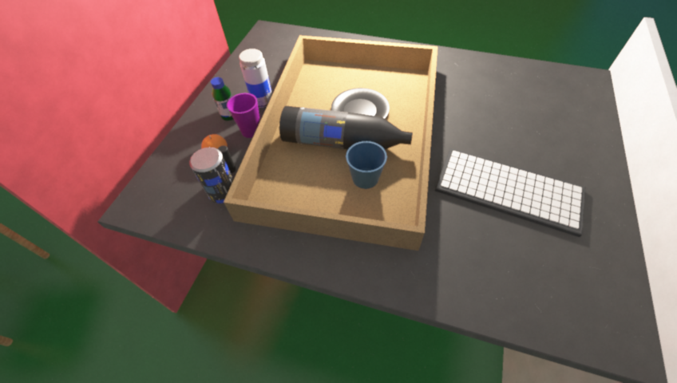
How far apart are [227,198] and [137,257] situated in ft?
2.209

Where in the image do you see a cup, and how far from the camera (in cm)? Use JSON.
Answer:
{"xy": [247, 117], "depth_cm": 86.4}

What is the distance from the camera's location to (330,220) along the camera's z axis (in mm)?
700

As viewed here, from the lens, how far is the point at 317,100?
100.1 centimetres

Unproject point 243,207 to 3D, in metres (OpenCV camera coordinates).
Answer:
(-0.193, 0.031, 0.726)

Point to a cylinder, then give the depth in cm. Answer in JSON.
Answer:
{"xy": [227, 158], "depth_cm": 82.2}

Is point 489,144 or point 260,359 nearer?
point 489,144

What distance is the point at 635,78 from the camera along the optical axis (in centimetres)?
89.4

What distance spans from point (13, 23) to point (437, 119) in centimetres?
94.3

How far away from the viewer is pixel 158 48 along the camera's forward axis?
3.529 feet

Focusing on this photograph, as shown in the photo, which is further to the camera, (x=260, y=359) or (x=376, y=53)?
(x=260, y=359)

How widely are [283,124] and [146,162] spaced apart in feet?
1.193

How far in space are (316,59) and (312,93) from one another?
0.506ft

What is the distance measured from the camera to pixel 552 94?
985mm

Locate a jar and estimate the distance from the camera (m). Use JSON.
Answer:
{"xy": [255, 76], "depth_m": 0.905}

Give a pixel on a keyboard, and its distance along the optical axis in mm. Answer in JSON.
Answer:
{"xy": [513, 191], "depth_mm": 788}

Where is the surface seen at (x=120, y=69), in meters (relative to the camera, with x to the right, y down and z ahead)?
(-0.587, -0.329, 0.964)

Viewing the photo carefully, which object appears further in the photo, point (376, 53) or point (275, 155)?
point (376, 53)

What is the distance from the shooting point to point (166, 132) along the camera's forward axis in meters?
1.190

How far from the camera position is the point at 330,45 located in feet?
3.461

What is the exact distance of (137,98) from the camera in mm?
1044
